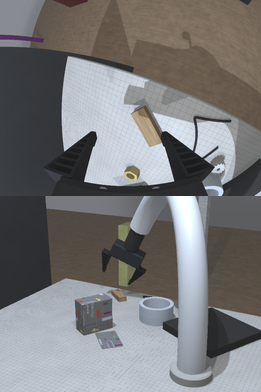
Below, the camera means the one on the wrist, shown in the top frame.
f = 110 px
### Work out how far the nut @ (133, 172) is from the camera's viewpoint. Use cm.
19.7

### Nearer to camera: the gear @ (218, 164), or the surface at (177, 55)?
gear @ (218, 164)

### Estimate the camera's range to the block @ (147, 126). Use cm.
16.5

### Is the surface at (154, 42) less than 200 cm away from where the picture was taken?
yep

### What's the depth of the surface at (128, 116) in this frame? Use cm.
19.5

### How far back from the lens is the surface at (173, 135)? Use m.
0.165

